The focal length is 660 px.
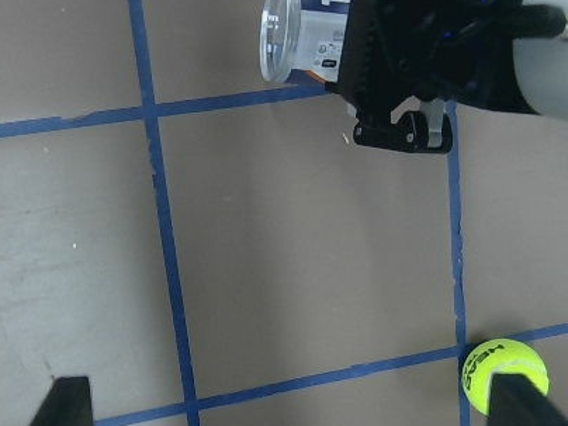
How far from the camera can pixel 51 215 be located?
47.7cm

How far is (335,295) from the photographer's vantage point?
1.789 ft

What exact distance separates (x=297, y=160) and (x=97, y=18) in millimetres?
181

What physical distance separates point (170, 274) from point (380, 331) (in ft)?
0.608

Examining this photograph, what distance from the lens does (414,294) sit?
1.849 feet

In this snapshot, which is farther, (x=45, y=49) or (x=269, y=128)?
(x=269, y=128)

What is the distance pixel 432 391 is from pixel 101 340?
28.9 cm

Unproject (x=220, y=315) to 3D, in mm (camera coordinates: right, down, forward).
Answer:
(-51, 82, 523)

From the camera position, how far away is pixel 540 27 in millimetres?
253

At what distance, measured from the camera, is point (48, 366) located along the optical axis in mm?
494

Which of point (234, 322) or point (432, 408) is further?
point (432, 408)

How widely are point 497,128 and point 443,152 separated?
21.5 cm

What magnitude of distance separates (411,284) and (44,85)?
33.2 centimetres

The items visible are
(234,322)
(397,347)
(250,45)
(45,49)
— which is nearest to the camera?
(45,49)

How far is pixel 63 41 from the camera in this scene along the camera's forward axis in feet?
1.508

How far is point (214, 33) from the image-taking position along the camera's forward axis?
19.12 inches

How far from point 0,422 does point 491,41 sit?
17.30 inches

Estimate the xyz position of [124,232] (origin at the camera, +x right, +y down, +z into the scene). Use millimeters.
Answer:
(-121, 15, 493)

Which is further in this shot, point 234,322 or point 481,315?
point 481,315

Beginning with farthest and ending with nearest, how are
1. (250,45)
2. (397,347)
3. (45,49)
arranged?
(397,347) > (250,45) > (45,49)

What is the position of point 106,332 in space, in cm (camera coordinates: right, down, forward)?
(-13.8, 9.3, 50.2)

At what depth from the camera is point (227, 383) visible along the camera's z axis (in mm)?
534

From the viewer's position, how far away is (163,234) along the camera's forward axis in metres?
0.501
